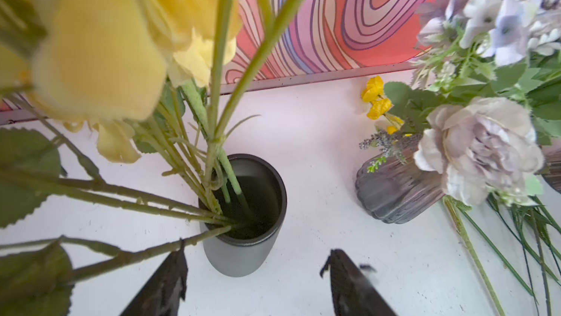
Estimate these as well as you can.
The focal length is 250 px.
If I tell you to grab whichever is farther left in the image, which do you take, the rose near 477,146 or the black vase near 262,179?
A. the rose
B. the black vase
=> B.
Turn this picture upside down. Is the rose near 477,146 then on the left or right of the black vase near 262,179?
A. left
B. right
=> A.
